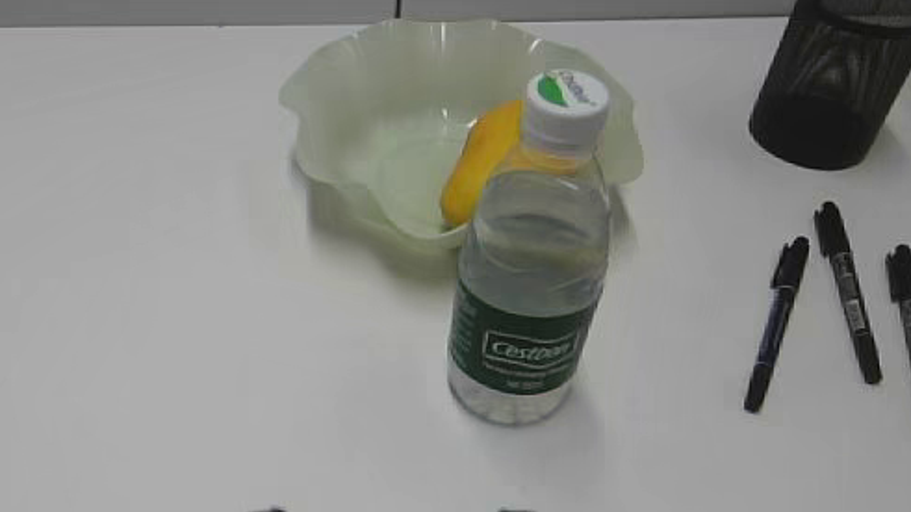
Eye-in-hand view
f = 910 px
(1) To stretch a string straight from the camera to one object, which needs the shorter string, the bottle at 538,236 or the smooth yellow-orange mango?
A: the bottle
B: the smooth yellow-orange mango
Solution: A
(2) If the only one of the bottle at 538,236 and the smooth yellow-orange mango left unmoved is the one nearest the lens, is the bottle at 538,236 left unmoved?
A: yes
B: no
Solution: A
